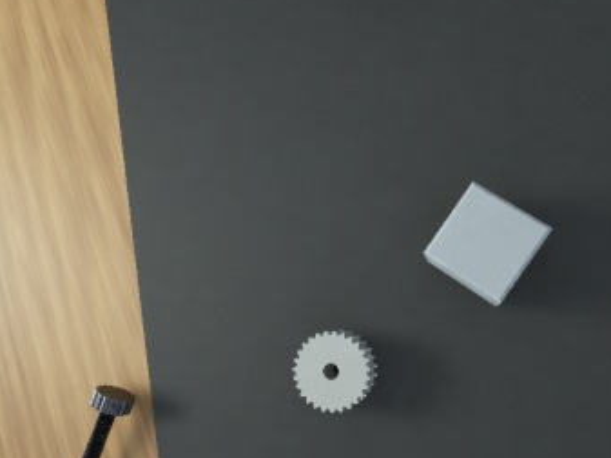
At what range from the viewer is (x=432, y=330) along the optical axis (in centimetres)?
23.0

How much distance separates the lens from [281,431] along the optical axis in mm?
241

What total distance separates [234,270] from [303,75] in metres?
0.102

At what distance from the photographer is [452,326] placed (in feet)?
0.749

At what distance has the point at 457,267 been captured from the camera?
0.655ft

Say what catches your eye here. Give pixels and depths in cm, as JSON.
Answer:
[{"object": "gear", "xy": [323, 373], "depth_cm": 22.2}, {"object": "cube", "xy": [486, 243], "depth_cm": 19.8}, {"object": "bolt", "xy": [109, 406], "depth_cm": 24.8}]

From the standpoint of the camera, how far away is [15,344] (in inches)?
11.40

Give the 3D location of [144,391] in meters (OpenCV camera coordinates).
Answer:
(-0.078, 0.080, 0.264)

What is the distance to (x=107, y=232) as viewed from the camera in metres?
0.285

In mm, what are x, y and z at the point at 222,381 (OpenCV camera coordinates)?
(-39, 72, 253)

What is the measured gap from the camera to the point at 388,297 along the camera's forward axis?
9.36 inches

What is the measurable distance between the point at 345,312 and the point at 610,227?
0.379ft

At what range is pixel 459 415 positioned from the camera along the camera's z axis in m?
0.222
